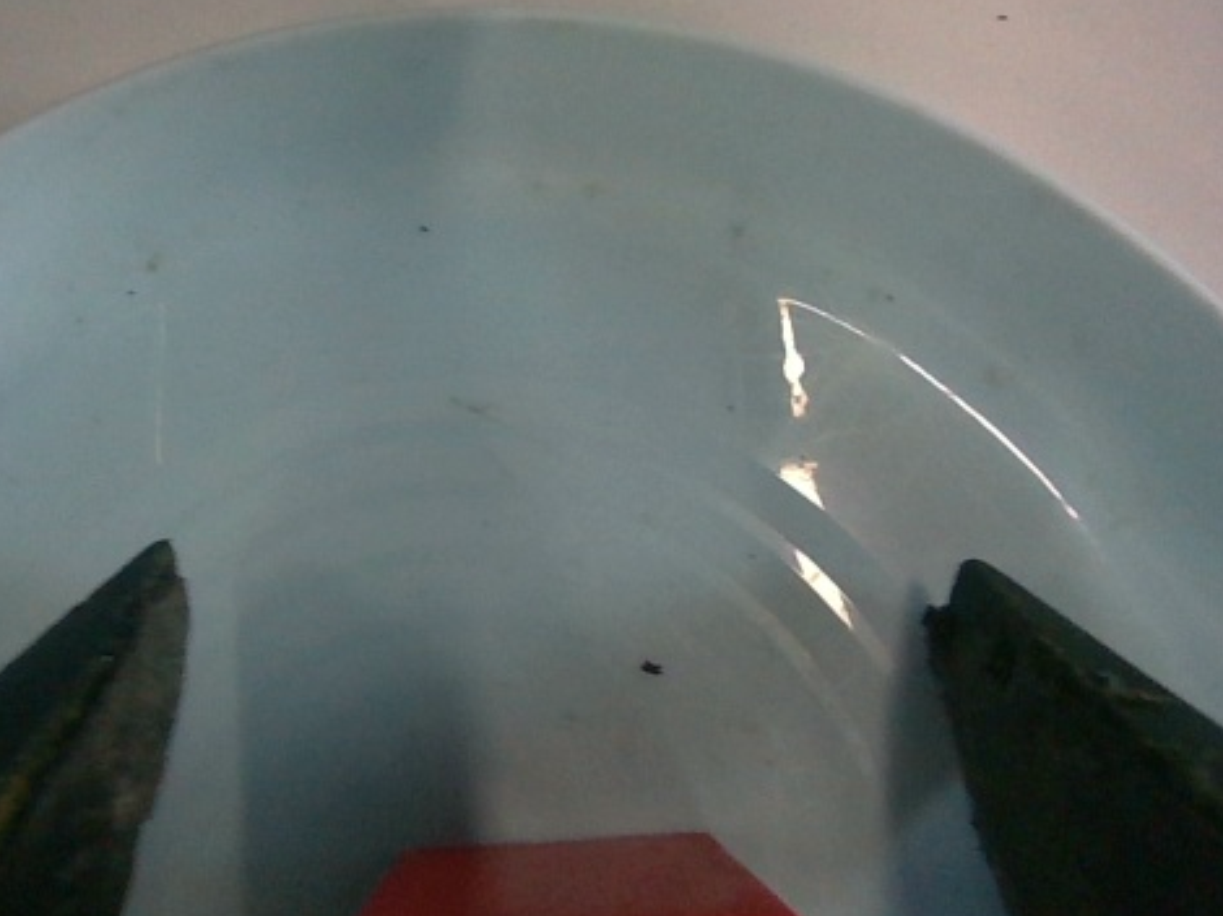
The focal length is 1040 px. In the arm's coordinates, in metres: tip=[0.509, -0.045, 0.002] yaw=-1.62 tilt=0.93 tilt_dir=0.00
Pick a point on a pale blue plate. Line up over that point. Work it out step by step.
Pale blue plate: pixel (448, 274)
Going straight down, the gripper lands at: (556, 587)
Gap right in the image ~ -0.012 m
Gap up in the image ~ 0.034 m
Image right, in the arm's axes = (cos(yaw), sin(yaw)) = (cos(-1.62), sin(-1.62)) = (-0.049, -0.999)
Image up, in the arm's axes = (-sin(yaw), cos(yaw)) = (0.999, -0.049)
Move = gap right * image right + gap up * image up = -0.012 * (-0.049, -0.999) + 0.034 * (0.999, -0.049) = (0.035, 0.010) m
Target = tip + move = (0.509, -0.045) + (0.035, 0.010) = (0.544, -0.035) m
Length of the move = sqrt(0.035**2 + 0.010**2) = 0.036 m
Lined up before the move (within 0.02 m)? 0.036 >= 0.02, so no
